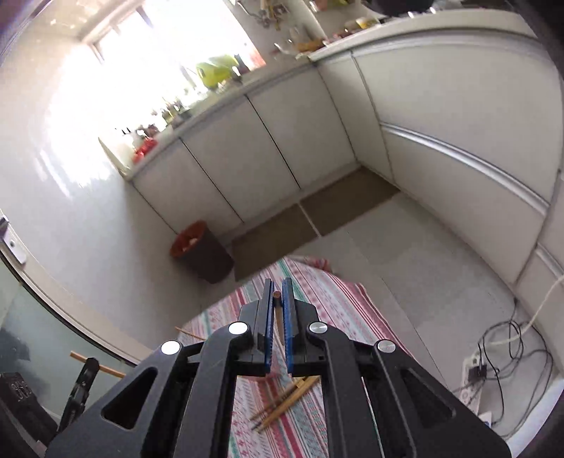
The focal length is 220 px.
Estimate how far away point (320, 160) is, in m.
1.205
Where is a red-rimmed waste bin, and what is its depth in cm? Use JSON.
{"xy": [196, 247], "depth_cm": 104.1}
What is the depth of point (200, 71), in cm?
100.3
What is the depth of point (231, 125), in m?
0.993
